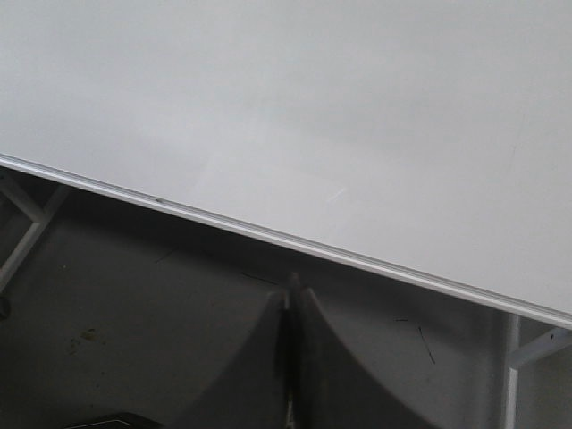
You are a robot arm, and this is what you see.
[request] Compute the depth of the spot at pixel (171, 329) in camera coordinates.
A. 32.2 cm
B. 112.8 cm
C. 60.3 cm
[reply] B
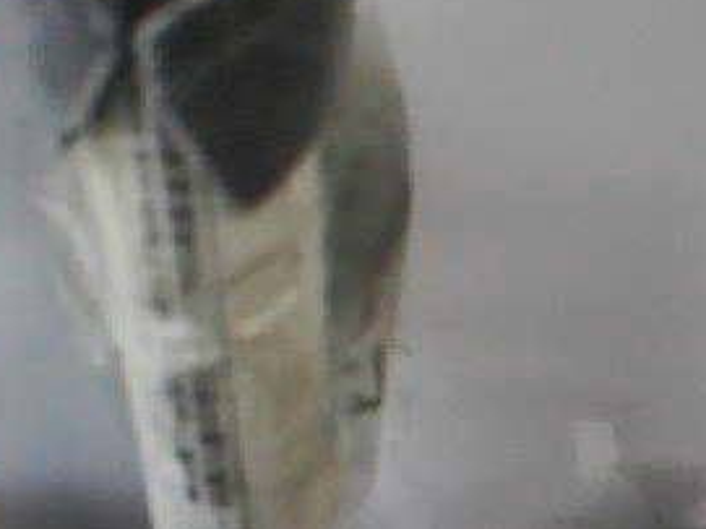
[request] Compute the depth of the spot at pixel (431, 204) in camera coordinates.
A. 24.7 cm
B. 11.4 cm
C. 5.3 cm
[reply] B
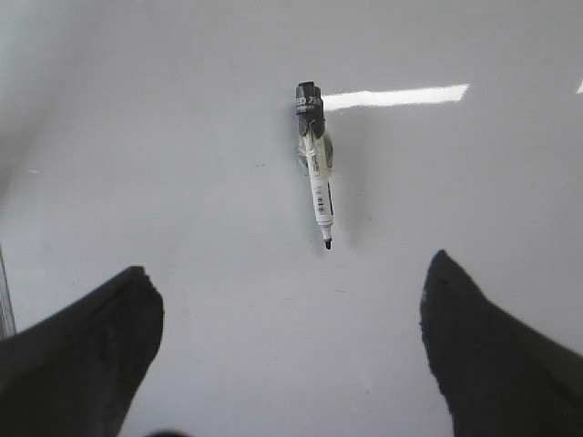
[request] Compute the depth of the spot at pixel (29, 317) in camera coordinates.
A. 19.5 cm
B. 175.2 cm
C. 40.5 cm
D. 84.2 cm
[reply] C
